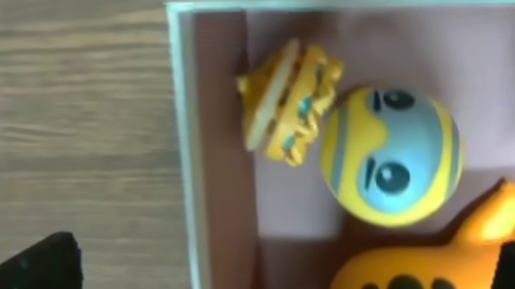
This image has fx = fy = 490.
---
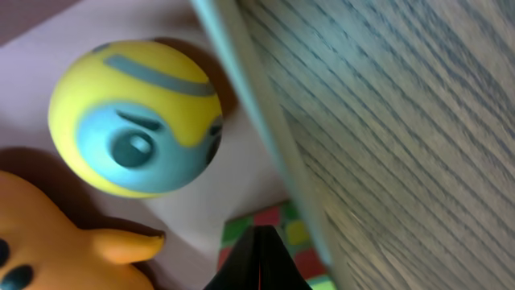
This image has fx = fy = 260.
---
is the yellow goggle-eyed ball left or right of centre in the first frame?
right
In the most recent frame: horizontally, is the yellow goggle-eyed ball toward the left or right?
left
